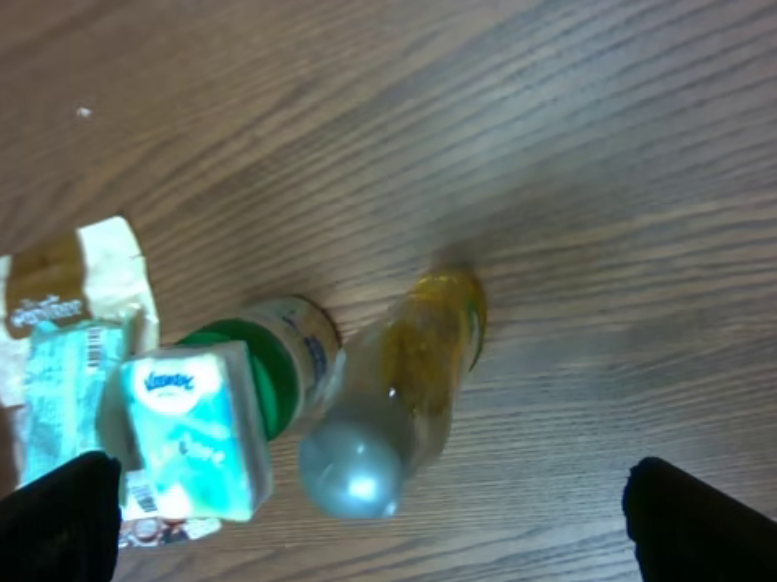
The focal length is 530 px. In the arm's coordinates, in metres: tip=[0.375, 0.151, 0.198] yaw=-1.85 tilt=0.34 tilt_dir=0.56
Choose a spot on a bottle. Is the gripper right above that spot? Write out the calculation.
Bottle: at (378, 436)
Where the gripper would land: (484, 281)
Error right in the picture ≈ -0.014 m
Error up in the picture ≈ -0.014 m
Picture right, in the arm's axes = (cos(yaw), sin(yaw)) = (cos(-1.85), sin(-1.85)) = (-0.276, -0.961)
Picture up, in the arm's axes = (-sin(yaw), cos(yaw)) = (0.961, -0.276)
Move = error right · picture right + error up · picture up = -0.014 · (-0.276, -0.961) + (-0.014) · (0.961, -0.276) = (-0.010, 0.017) m
Goal = tip + move = (0.375, 0.151) + (-0.010, 0.017) = (0.365, 0.168) m
Length of the move = √((-0.010)² + 0.017²) = 0.01972 m
Lined up (within 0.02 m)? 0.01972 < 0.02, so yes
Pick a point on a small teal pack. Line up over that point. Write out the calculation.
Small teal pack: at (187, 386)
Where the gripper would land: (484, 281)
Error right in the picture ≈ -0.112 m
Error up in the picture ≈ -0.032 m
Picture right, in the arm's axes = (cos(yaw), sin(yaw)) = (cos(-1.85), sin(-1.85)) = (-0.276, -0.961)
Picture up, in the arm's axes = (-sin(yaw), cos(yaw)) = (0.961, -0.276)
Move = error right · picture right + error up · picture up = -0.112 · (-0.276, -0.961) + (-0.032) · (0.961, -0.276) = (0.000, 0.116) m
Goal = tip + move = (0.375, 0.151) + (0.000, 0.116) = (0.375, 0.267) m
Length of the move = √(0.000² + 0.116²) = 0.116 m
Already lined up (within 0.02 m)? 0.116 ≥ 0.02, so no
